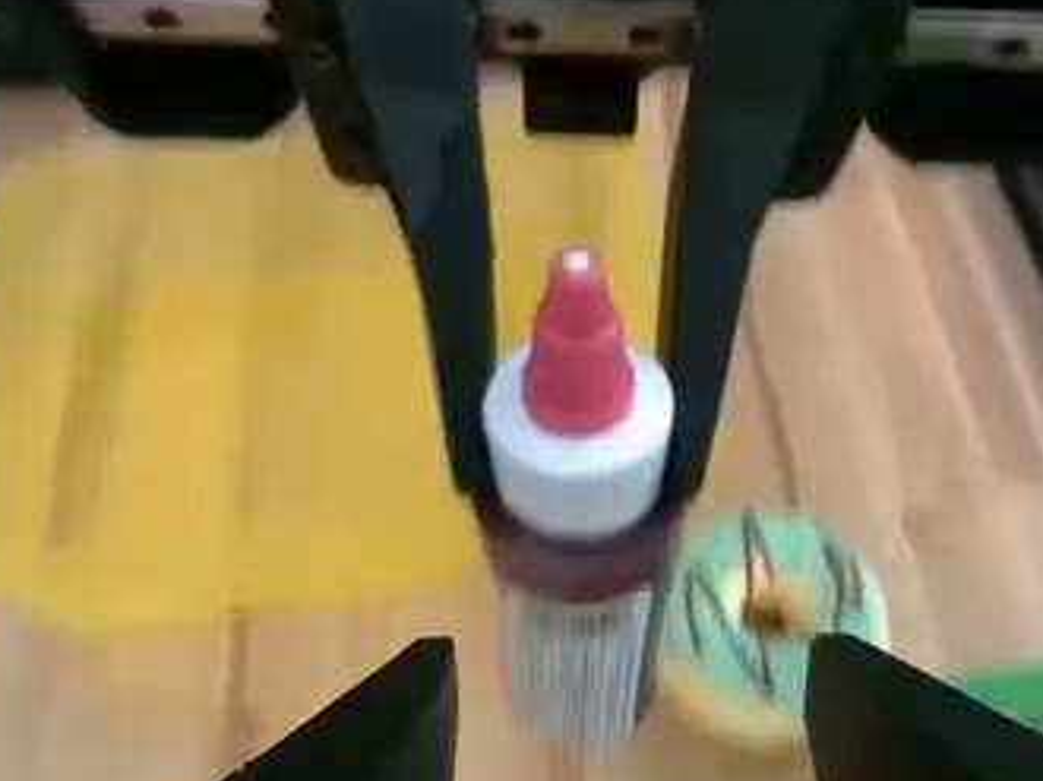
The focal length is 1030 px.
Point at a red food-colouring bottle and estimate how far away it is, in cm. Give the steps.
Position in the image: (579, 396)
Opposite edges: (500, 501), (655, 501)
Size in the image = 655 - 500 = 155 px
True size ≈ 2.1 cm
Distance from the camera = focal length * true size / size in the image = 1030 * 2.1 / 155 = 14.0 cm
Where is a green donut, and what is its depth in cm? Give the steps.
Position in the image: (775, 586)
Opposite edges: (676, 714), (834, 537)
Size in the image = sqrt((834 - 676)^2 + (714 - 537)^2) = 237 px
True size ≈ 8.2 cm
Distance from the camera = focal length * true size / size in the image = 1030 * 8.2 / 237 = 35.6 cm
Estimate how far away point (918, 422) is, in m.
0.419
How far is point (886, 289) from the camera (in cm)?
45.7
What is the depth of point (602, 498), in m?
0.137
